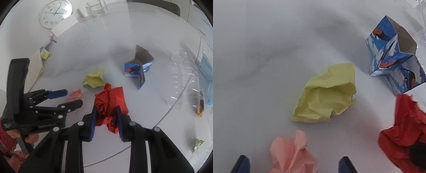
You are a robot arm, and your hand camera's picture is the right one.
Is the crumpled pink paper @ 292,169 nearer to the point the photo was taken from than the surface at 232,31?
yes

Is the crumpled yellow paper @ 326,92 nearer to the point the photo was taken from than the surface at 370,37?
yes

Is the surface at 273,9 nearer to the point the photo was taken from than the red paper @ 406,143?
no

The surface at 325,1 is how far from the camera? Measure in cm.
23.5 cm, roughly.

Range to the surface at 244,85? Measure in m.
Close to 0.138 m.

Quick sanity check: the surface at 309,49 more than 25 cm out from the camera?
no

